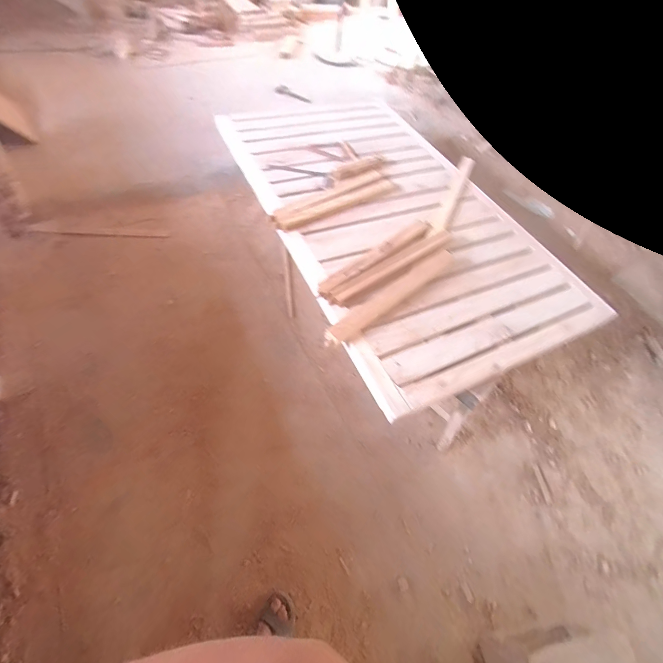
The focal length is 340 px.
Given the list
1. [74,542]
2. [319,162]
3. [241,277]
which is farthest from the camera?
[241,277]

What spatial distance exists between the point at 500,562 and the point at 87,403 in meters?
1.780

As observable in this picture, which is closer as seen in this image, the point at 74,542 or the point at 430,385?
the point at 430,385

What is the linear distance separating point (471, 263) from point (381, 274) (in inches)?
16.12

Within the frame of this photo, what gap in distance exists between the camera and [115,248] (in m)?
1.945

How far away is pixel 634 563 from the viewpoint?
127.3 cm

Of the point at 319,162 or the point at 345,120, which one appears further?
the point at 345,120

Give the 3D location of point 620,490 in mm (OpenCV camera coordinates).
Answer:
(1257, 693, 1477)

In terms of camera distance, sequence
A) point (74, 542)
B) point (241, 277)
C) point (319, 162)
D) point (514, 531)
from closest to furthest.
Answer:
point (74, 542), point (514, 531), point (319, 162), point (241, 277)

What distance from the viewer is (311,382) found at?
1.589 metres

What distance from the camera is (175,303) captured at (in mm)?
1811

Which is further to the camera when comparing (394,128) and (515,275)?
(394,128)

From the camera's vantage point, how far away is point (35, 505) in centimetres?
121.9

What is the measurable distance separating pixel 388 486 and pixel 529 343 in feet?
2.563

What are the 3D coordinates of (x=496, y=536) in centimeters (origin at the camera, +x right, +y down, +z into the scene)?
(64.9, 80.6, 133.4)

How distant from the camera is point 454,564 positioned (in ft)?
4.149

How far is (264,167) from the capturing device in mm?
1625

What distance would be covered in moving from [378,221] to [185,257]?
1199 millimetres

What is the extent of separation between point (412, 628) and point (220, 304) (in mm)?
1588

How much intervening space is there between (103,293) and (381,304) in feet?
4.875

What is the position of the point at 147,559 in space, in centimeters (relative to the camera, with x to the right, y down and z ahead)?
(-62.7, 77.8, 115.7)

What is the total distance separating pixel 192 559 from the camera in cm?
117.3

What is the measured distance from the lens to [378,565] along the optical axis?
1220mm
